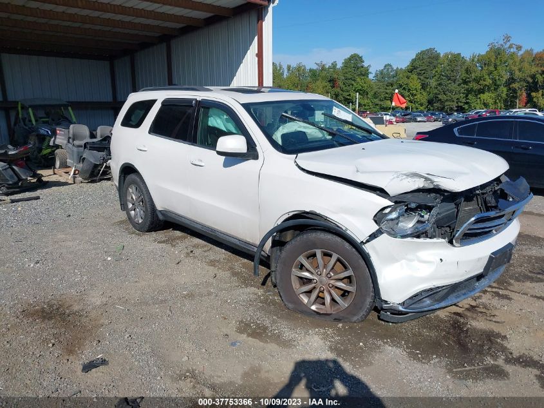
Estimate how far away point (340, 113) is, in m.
4.81
